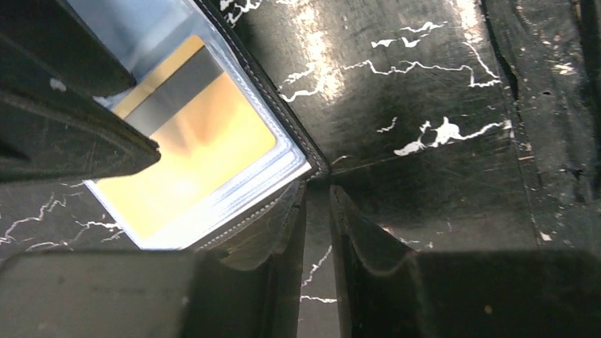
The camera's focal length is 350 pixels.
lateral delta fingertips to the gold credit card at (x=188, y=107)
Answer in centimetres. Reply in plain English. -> Looks like 5.3 cm to the left.
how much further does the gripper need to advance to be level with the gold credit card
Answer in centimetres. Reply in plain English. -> Approximately 2.2 cm.
